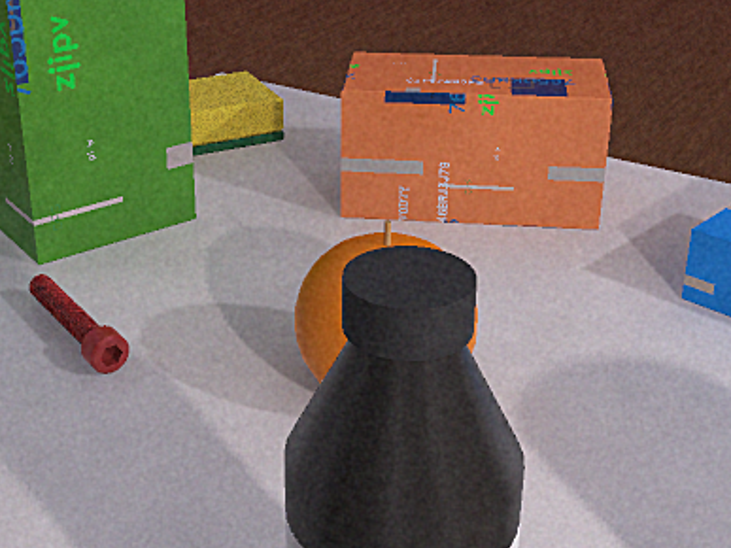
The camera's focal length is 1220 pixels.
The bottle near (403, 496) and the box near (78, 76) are 14.9 inches apart.
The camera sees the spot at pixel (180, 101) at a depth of 24.8 inches.
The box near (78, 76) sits 23.1 inches from the camera.
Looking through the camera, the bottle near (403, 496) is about 10.7 inches away.
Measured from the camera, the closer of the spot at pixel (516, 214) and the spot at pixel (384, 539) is the spot at pixel (384, 539).
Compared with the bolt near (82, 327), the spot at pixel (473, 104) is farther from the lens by 3.9 inches.
